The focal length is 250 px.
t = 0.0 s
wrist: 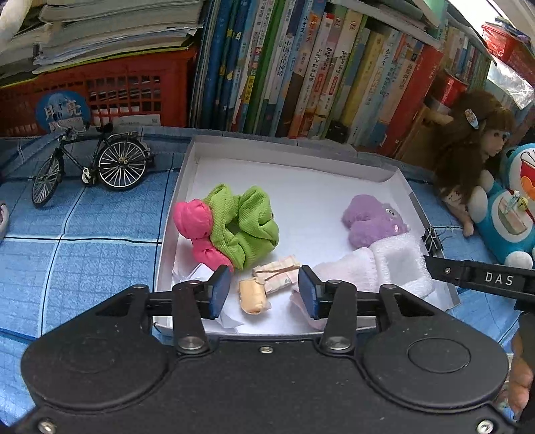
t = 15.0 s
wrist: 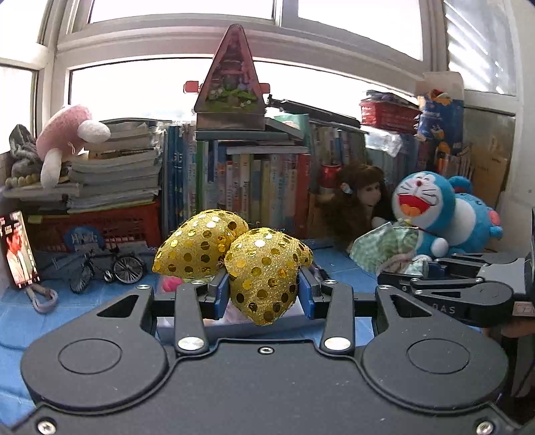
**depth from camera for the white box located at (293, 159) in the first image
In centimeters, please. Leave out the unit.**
32.7

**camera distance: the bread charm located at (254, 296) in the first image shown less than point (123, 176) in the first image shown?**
yes

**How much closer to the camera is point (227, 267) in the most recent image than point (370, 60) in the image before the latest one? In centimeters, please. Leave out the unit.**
18.1

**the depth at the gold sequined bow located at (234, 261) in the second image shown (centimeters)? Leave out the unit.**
13.7

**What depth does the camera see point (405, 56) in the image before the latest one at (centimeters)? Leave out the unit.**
29.8

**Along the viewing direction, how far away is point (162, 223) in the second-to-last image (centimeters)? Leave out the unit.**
23.5

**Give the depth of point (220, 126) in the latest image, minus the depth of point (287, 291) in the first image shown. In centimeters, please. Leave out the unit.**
32.4

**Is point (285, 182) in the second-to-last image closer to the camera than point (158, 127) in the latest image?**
yes

